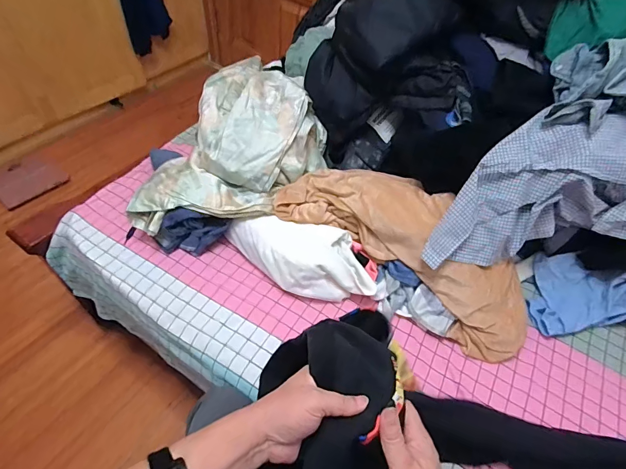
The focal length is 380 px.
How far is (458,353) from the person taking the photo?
0.759 meters

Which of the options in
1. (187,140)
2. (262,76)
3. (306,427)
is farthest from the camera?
(187,140)

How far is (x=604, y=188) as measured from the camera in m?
0.731

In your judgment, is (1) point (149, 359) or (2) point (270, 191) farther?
(1) point (149, 359)

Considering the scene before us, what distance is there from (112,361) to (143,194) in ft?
2.168

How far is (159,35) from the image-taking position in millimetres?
2030

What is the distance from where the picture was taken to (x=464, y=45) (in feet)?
2.792

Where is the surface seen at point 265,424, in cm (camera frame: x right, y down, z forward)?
(-4.6, 18.6, 37.2)

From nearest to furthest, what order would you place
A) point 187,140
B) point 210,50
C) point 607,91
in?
1. point 607,91
2. point 187,140
3. point 210,50

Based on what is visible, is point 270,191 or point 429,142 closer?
point 429,142

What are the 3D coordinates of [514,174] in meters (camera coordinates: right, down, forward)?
(0.376, -0.112, 0.712)

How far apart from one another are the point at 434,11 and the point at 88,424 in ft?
4.494

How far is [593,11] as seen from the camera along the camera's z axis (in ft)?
2.276

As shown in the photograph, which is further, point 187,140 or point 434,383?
point 187,140

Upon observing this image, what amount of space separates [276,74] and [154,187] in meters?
0.396

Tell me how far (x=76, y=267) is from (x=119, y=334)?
15.15 inches

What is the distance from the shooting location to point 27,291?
4.396 feet

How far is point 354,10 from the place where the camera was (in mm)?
826

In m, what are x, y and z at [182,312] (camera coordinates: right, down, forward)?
(-0.261, 0.157, 0.762)

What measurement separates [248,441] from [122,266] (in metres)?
0.582

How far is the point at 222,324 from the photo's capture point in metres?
0.751

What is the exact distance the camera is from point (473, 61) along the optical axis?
831 mm

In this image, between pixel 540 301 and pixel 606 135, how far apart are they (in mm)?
377
